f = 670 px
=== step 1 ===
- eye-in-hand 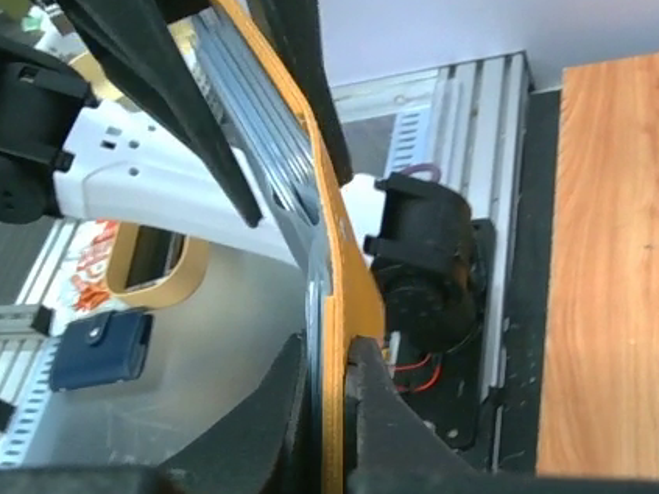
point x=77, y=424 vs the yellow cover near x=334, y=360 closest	The yellow cover near x=334, y=360
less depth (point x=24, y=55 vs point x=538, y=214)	Point x=24, y=55
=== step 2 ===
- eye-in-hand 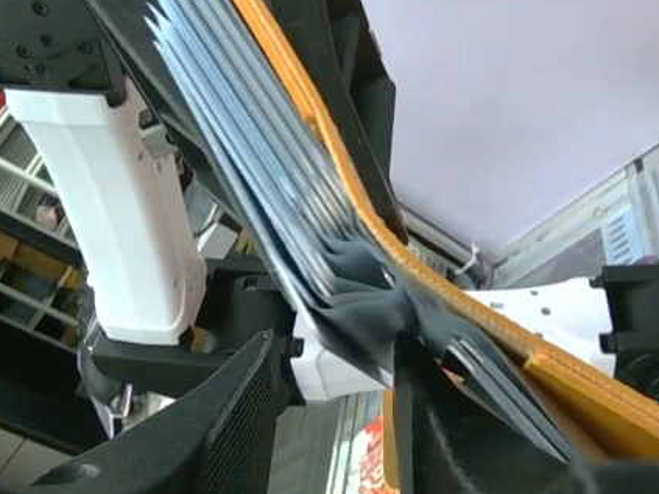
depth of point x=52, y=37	274 mm
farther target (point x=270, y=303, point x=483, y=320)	Point x=270, y=303
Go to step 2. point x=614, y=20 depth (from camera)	581 mm
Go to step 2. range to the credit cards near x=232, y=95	132 mm
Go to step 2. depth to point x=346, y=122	150 mm
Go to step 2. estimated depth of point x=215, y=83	134 mm
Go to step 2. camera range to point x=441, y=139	704 mm
